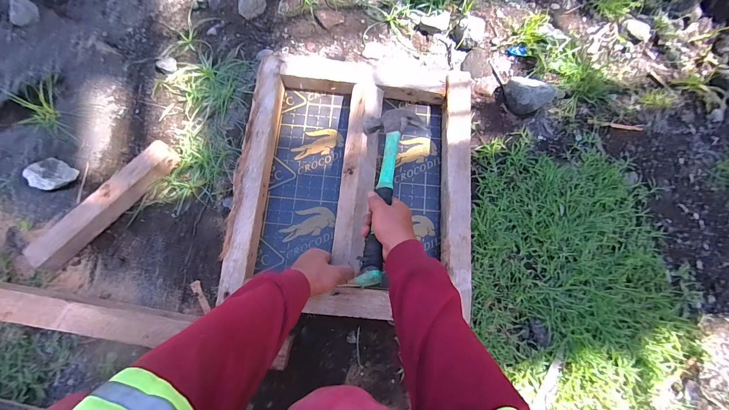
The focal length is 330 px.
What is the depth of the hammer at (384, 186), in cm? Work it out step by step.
Opposite edges: (405, 107), (352, 282)
True size across the view: about 28.9 cm
Size in the image = sqrt((405 - 352)^2 + (282 - 107)^2) = 183 px
Distance = focal length * true size / size in the image = 330 * 28.9 / 183 = 52.1 cm
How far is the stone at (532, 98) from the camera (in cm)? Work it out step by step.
Opposite edges: (503, 95), (555, 95)
True size across the view: about 12.2 cm
Size in the image = 555 - 503 = 52 px
Distance = focal length * true size / size in the image = 330 * 12.2 / 52 = 77.4 cm
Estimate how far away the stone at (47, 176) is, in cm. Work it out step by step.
Opposite edges: (29, 185), (77, 169)
True size across the view: about 10.6 cm
Size in the image = sqrt((77 - 29)^2 + (185 - 169)^2) = 51 px
Distance = focal length * true size / size in the image = 330 * 10.6 / 51 = 68.6 cm
